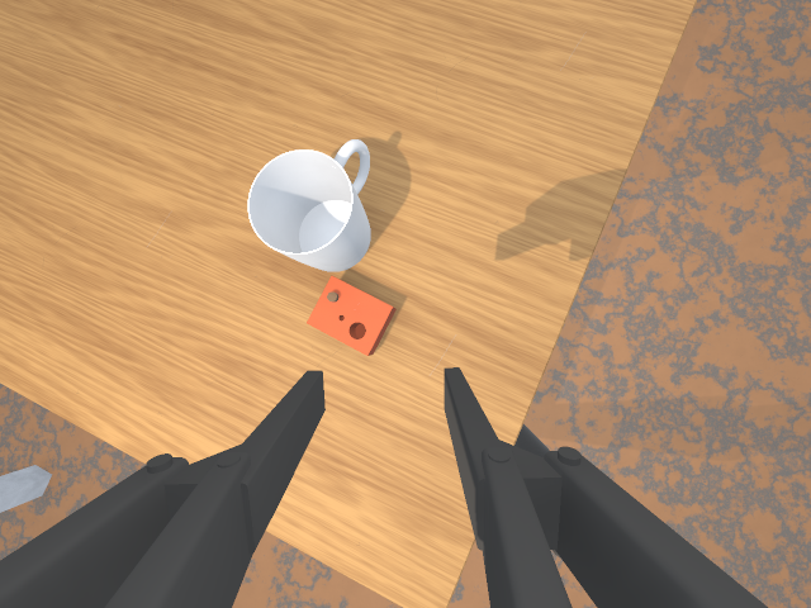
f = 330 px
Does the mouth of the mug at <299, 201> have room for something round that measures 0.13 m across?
nope

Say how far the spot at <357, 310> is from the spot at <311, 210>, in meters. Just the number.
0.13

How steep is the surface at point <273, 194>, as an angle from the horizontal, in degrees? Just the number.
89

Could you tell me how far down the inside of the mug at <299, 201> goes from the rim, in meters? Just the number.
0.09

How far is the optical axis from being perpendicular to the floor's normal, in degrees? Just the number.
82

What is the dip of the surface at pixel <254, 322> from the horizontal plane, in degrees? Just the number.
0

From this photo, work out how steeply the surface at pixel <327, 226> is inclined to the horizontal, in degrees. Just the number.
0

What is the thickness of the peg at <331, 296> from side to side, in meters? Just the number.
0.01

